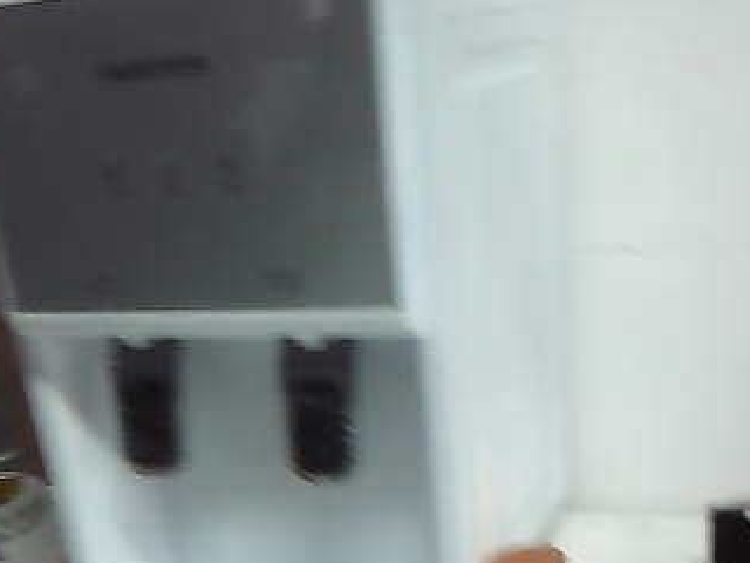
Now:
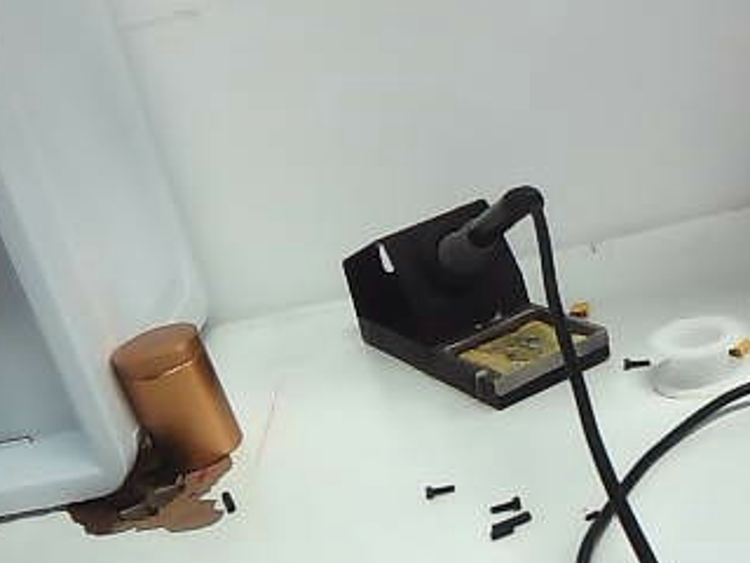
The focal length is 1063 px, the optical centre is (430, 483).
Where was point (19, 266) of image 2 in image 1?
[438, 488]
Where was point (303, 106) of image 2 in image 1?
[704, 346]
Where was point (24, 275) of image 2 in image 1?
[439, 496]
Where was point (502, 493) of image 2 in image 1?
out of view
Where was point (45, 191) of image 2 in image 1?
[474, 425]
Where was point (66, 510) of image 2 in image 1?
out of view
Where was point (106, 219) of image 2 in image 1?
[510, 437]
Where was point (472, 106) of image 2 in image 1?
out of view
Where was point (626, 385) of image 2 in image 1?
out of view
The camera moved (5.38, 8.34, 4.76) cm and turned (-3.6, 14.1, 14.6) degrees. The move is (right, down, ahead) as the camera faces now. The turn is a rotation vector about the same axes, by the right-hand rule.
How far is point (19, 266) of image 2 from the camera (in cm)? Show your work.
Match in image 1: (438, 488)
Lens distortion: small
Corrected for the turn = (438, 488) rotated by (3.6, -14.1, -14.6) degrees = (166, 452)
Parallax in y = 452 - 266 = 186 px
Pixels from centre = 452 - 483 = -31 px
Depth = (focal length * move down - pixels from centre * move ahead) / parallax = (1063 * 8.34 - (-31) * 4.76) / 186 = (8865.42 - (-147.56)) / 186 = 9012.98 / 186 = 48.5 cm
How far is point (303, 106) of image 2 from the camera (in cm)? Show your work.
Match in image 1: (704, 346)
Lens distortion: small
Corrected for the turn = (704, 346) rotated by (3.6, -14.1, -14.6) degrees = (390, 252)
Parallax in y = 252 - 106 = 146 px
Pixels from centre = 252 - 483 = -231 px
Depth = (focal length * move down - pixels from centre * move ahead) / parallax = (1063 * 8.34 - (-231) * 4.76) / 146 = (8865.42 - (-1099.56)) / 146 = 9964.98 / 146 = 68.3 cm
